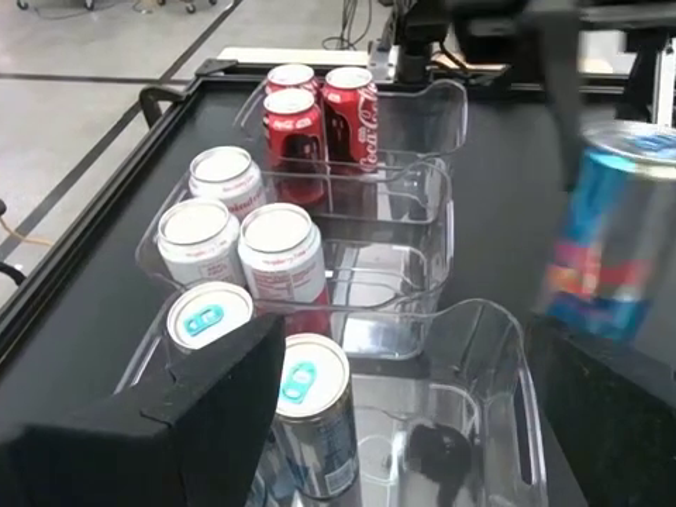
Q: Tell me if the surface at [527, 234] is farther away than the surface at [351, 21].
(a) Yes
(b) No
A: (b) No
Q: Determine the distance from the surface at [527, 234] to the surface at [23, 175].
(a) 163.6cm
(b) 236.2cm
A: (b) 236.2cm
Q: How far from the camera would you say the surface at [359, 151] is?
(a) 34.6cm
(b) 55.6cm
A: (b) 55.6cm
Q: Say the depth of the surface at [266, 54].
(a) 94.3cm
(b) 176.1cm
A: (a) 94.3cm
Q: Tell me which of the surface at [23, 175] and the surface at [104, 306] is more distant from the lens.
(a) the surface at [104, 306]
(b) the surface at [23, 175]
A: (b) the surface at [23, 175]
Q: Quick one: depth of the surface at [124, 66]?
(a) 429.7cm
(b) 295.9cm
(c) 906.5cm
(d) 624.1cm
A: (b) 295.9cm
Q: If I drew a straight line from the surface at [351, 21] to the surface at [359, 151], how long would it be?
(a) 304.3cm
(b) 50.8cm
(c) 92.2cm
(d) 167.5cm
A: (a) 304.3cm
